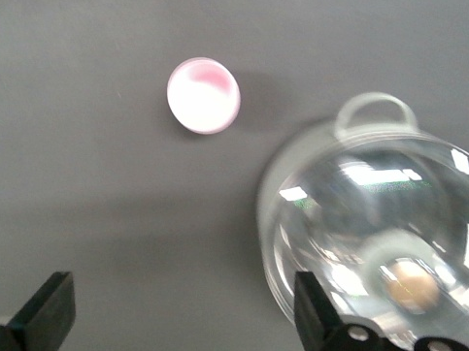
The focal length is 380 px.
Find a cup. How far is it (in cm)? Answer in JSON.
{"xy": [202, 97], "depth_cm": 46.0}
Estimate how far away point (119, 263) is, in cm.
55.4
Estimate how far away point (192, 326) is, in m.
0.561
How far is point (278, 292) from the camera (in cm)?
38.9
